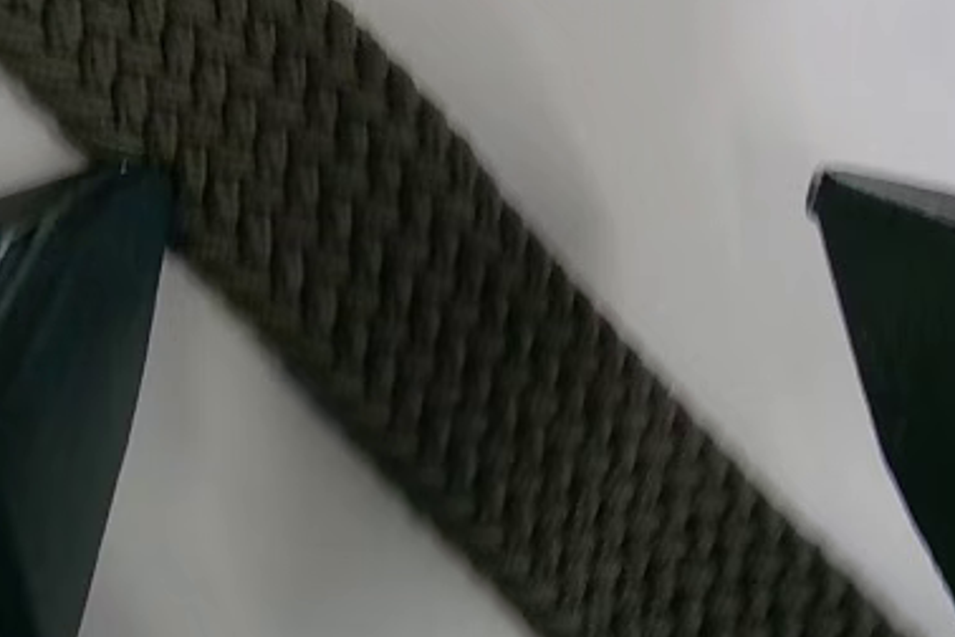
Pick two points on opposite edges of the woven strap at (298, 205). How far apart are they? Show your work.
True size ≈ 2.9 cm
Edges: (217, 287), (415, 89)
Size in pixels = √((415 - 217)² + (287 - 89)²) = 280 px
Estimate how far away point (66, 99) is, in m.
0.090
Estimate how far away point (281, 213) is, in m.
0.097
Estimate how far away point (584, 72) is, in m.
0.115
